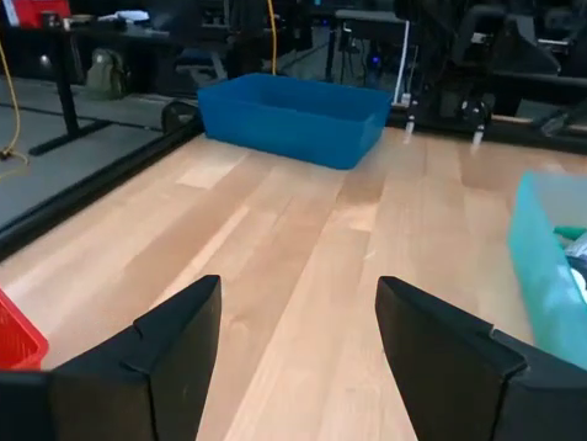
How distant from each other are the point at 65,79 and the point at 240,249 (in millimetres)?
2897

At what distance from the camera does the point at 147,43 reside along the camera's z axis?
2009 millimetres

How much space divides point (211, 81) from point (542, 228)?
285.8 centimetres

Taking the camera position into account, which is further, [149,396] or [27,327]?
[27,327]

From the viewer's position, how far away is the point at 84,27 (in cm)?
211.3

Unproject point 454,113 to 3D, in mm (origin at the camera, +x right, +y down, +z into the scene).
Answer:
(264, -176, 680)

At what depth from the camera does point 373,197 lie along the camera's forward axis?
0.475 metres

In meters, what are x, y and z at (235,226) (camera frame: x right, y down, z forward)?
(-0.059, 0.006, 0.398)

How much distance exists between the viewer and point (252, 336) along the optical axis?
278 mm

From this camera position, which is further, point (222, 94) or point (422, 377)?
point (222, 94)

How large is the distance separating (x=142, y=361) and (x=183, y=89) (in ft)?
12.541

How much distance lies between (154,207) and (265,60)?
2202 mm

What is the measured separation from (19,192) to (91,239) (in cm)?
210.9

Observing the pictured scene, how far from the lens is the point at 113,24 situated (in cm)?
221.8

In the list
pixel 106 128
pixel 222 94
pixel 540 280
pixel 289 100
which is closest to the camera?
pixel 540 280

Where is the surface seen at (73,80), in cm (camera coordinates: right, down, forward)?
(-219.6, -139.4, 378.8)

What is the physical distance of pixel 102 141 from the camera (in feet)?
9.011

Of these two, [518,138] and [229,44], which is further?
[229,44]

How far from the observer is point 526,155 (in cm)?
63.5

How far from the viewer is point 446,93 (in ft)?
2.180

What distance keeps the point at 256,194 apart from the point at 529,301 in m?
0.282

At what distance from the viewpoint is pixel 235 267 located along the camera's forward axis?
0.342 metres

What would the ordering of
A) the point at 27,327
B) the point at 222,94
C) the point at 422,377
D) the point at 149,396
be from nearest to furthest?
1. the point at 149,396
2. the point at 422,377
3. the point at 27,327
4. the point at 222,94
